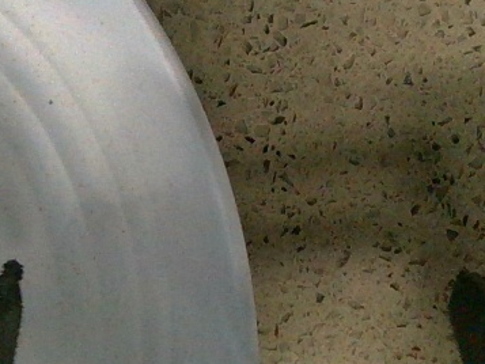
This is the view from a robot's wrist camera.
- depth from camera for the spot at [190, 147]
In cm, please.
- The camera is 9.5 centimeters from the spot at [190, 147].
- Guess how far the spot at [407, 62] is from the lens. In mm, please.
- It's about 122 millimeters away.
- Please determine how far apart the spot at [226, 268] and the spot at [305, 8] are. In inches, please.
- Roughly 2.4 inches.
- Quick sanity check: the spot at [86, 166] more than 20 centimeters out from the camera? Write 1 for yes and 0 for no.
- 0
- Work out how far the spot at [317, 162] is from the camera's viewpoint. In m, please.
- 0.119 meters or so.
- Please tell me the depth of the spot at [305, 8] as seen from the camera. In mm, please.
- It's about 120 millimeters away.
